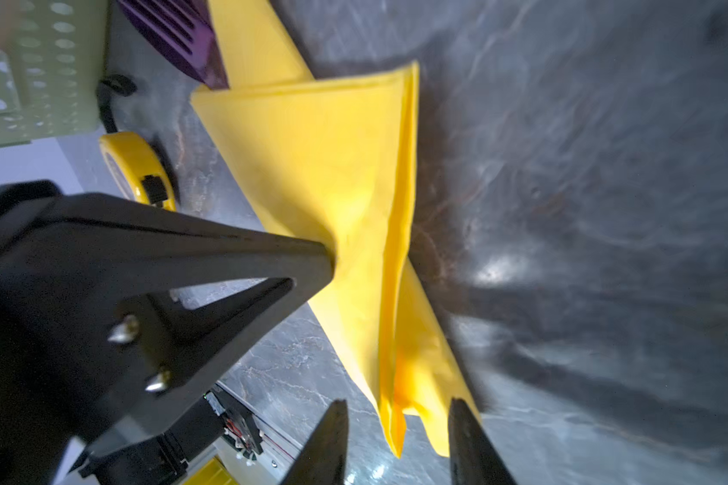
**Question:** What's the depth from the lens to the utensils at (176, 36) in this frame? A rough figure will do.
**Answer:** approximately 5 inches

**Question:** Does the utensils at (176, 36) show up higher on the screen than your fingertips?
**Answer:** yes

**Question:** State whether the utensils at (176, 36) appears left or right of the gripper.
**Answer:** left

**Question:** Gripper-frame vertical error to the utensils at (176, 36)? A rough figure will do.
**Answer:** up: 4 inches

